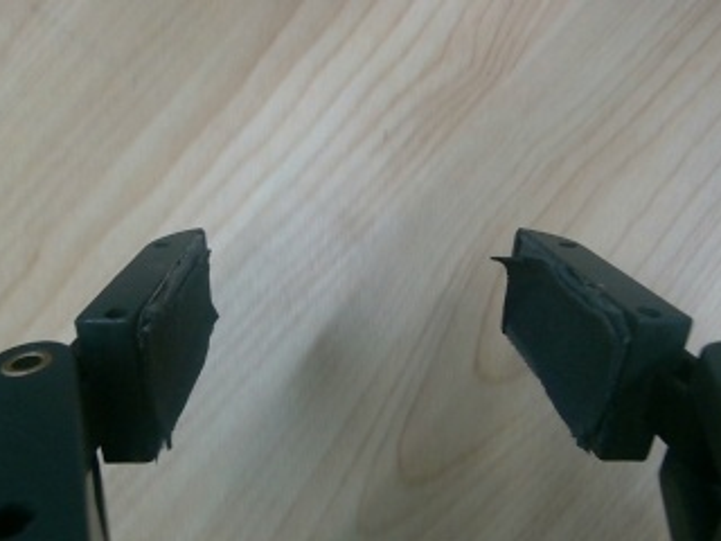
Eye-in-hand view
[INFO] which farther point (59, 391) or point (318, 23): point (318, 23)
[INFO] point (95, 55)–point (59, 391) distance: 15.7cm
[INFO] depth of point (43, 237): 15.3cm
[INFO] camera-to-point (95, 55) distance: 17.1cm
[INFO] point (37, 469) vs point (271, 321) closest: point (37, 469)
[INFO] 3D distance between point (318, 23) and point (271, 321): 9.7cm
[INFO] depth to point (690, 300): 11.7cm
